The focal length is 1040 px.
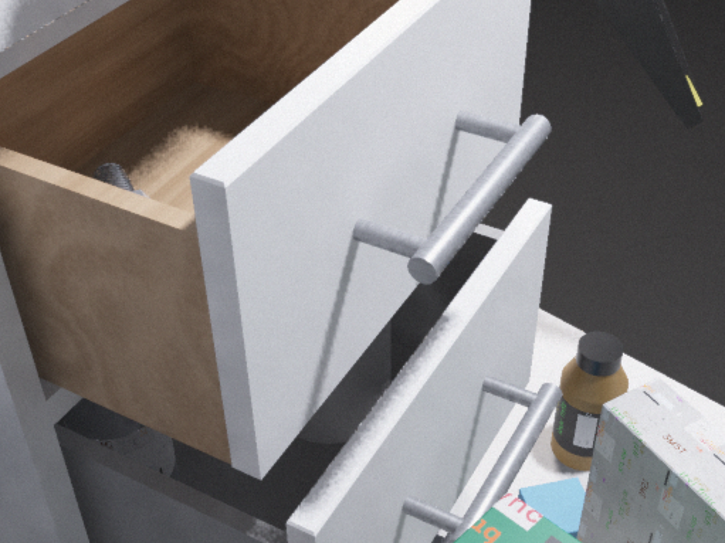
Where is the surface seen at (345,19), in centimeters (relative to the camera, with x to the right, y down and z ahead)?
(-0.8, -12.0, 49.3)

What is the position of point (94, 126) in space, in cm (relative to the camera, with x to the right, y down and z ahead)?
(-13.1, -7.0, 50.7)

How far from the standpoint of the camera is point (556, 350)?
0.832 m

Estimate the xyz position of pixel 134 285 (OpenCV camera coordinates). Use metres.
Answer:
(-0.073, 0.005, 0.331)

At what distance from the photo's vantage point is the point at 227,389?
1.096 ft

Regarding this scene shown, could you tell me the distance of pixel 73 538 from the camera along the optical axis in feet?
1.418

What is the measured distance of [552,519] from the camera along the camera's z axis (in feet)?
2.151

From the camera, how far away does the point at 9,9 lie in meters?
0.300

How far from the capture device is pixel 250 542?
390 mm

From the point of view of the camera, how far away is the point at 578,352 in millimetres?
691

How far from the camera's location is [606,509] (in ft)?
1.896

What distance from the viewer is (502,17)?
42.7 cm
